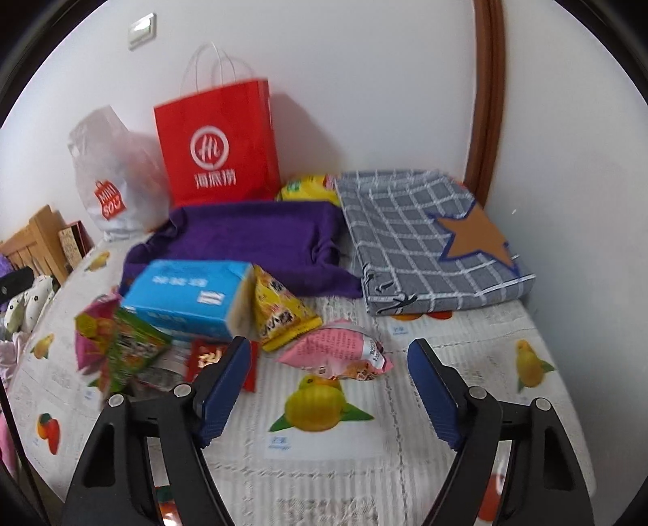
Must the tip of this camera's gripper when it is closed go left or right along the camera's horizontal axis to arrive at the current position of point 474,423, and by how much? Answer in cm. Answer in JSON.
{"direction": "right", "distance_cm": 4.0}

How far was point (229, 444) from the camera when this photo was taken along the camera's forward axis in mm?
163

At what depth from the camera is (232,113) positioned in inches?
13.33

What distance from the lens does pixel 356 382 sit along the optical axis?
0.720 feet

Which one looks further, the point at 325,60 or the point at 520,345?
the point at 325,60

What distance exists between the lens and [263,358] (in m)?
0.24

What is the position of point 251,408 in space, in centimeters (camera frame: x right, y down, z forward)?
(-7.1, 12.1, 19.5)

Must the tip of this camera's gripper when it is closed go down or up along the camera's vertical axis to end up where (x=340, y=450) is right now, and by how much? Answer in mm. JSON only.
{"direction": "down", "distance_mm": 105}

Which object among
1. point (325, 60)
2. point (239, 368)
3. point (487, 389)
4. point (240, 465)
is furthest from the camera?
point (325, 60)

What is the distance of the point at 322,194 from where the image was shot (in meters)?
0.47

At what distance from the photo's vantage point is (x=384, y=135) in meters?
0.48

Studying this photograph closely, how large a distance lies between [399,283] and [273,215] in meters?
0.29

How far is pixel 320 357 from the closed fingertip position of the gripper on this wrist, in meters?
0.07

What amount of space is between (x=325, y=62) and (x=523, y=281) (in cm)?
53.5

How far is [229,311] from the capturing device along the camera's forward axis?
0.708ft

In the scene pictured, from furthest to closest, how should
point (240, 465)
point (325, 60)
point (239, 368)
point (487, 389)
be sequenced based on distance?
point (325, 60), point (487, 389), point (240, 465), point (239, 368)

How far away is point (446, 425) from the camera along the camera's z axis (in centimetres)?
6.2

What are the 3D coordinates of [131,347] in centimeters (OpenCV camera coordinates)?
(-19.0, 6.9, 17.5)

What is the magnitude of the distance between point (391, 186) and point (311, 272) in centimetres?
27.9

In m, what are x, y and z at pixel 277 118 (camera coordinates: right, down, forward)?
(-0.112, -0.337, 0.450)

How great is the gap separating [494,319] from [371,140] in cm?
43.6

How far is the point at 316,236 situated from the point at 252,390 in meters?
0.26

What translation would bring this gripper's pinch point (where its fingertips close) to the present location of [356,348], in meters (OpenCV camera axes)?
(0.020, 0.023, 0.064)

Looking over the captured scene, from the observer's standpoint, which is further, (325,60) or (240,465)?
(325,60)

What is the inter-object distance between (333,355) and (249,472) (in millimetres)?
126

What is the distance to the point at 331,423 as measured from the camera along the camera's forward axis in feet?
0.61

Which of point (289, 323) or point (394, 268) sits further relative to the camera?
point (394, 268)
